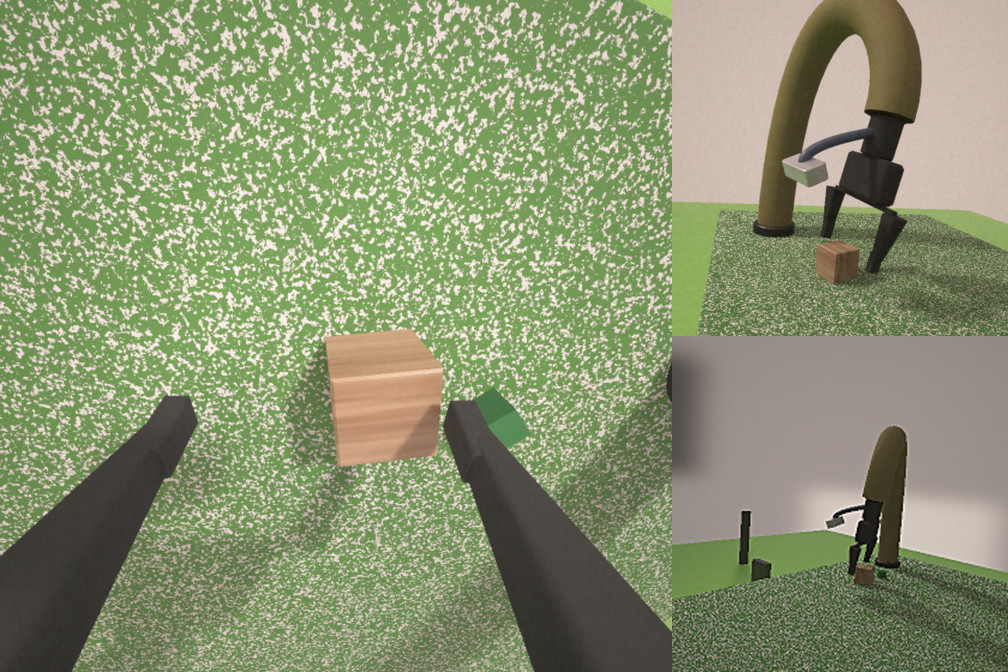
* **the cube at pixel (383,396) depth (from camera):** 132mm
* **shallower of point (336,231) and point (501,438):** Point (336,231)
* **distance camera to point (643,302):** 178mm
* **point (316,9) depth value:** 119mm
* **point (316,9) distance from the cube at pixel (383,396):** 153mm
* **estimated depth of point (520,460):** 219mm
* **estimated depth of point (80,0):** 113mm
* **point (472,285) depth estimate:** 167mm
